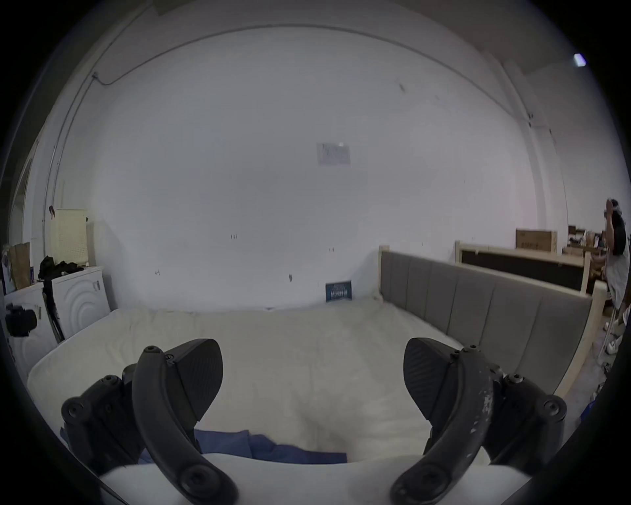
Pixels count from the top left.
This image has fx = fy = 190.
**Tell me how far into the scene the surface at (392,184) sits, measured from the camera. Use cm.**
120.9

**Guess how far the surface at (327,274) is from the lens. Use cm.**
119.1

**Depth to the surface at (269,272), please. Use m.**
1.131

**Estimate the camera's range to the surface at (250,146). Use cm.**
103.5

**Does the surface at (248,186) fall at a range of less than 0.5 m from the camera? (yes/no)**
No

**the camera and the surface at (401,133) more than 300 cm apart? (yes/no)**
No

